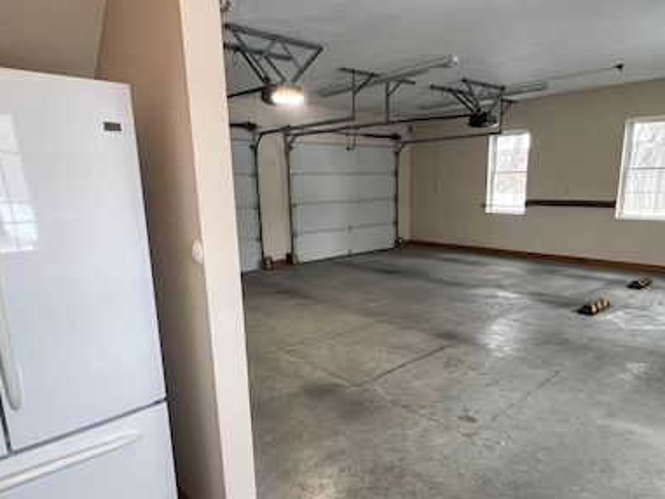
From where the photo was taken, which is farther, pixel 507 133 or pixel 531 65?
pixel 507 133

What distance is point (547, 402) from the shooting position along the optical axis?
2730 mm

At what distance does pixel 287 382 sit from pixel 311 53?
3.44 m

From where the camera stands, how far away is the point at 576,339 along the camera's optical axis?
3786 millimetres

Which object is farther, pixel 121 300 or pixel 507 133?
pixel 507 133

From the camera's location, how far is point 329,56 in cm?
485

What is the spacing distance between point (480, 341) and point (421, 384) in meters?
1.09

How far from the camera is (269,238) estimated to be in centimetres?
801

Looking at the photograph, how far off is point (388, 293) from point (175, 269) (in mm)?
4323

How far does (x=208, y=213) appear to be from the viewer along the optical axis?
4.70 ft

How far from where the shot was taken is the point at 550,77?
5.96 metres

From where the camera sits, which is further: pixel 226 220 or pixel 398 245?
pixel 398 245

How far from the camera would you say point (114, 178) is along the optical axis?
4.61ft

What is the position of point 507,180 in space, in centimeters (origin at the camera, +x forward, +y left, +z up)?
(831, -344, 131)

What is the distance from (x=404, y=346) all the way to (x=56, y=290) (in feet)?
9.85

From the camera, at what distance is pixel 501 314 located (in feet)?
15.2

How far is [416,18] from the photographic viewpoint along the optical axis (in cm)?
370

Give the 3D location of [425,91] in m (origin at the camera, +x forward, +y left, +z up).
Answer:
(6.70, -1.45, 2.38)

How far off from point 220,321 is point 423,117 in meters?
7.22

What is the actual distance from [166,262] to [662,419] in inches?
116

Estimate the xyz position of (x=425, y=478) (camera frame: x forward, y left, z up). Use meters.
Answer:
(2.07, -0.47, -1.16)

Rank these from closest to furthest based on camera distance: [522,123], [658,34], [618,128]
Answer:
[658,34]
[618,128]
[522,123]

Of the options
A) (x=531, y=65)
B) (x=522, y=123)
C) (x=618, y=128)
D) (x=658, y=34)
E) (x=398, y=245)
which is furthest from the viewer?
(x=398, y=245)
